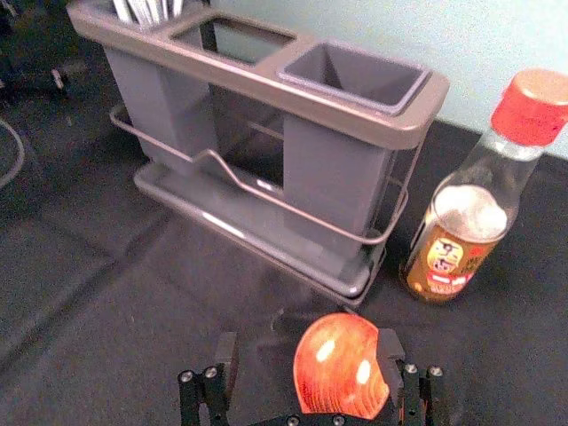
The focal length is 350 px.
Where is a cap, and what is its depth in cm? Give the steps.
Pixel: (531, 113)
Opposite edges: (517, 142), (553, 72)
Size in pixels = √((553 − 517)² + (142 − 72)²) = 79 px
Actual size ≈ 3.4 cm
Depth = focal length × actual size / size in pixels = 350 × 3.4 / 79 = 15.1 cm
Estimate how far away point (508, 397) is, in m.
0.230
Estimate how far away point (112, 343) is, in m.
0.252
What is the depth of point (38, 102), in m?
0.437
